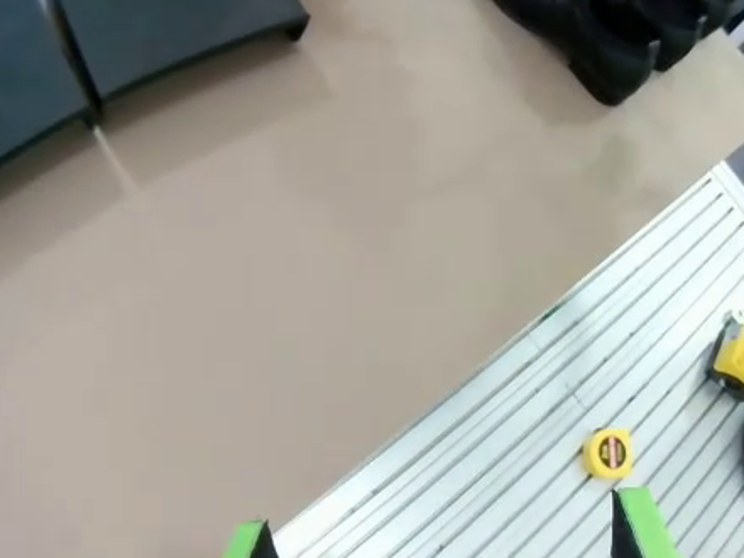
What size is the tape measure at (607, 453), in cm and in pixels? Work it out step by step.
Actual size: about 5.8 cm
Edge pixels: (607, 430), (607, 479)
Apparent size = 479 - 430 = 49 px
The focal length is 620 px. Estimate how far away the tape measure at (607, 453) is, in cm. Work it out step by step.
Distance from the camera = focal length * actual size / apparent size = 620 * 5.8 / 49 = 73.4 cm
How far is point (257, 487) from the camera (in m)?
0.46
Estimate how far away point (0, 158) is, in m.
0.40
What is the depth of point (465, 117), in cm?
62.1
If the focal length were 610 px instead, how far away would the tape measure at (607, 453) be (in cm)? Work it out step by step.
Distance from the camera = focal length * actual size / apparent size = 610 * 5.8 / 49 = 72.2 cm
